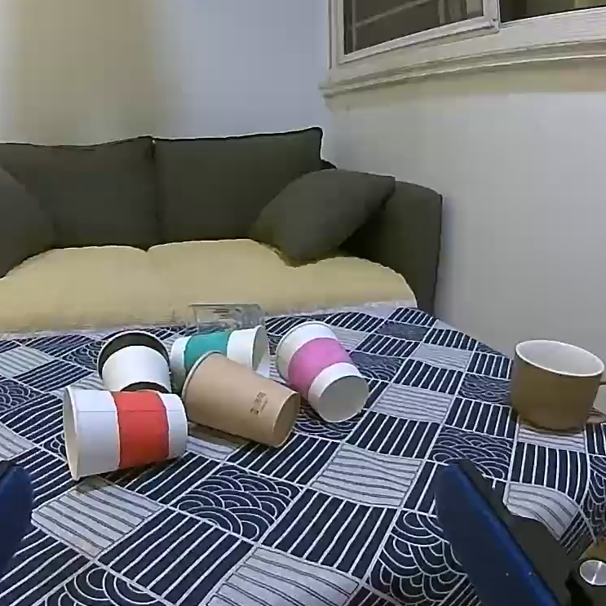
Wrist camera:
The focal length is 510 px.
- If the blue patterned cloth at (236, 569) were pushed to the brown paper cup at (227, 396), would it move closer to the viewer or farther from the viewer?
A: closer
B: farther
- B
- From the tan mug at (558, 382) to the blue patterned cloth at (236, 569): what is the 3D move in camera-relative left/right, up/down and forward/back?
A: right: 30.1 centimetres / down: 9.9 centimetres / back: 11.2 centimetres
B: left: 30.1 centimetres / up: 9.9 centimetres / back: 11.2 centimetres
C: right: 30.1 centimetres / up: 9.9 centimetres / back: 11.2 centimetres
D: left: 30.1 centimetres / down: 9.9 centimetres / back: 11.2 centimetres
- D
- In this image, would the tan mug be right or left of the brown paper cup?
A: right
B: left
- A
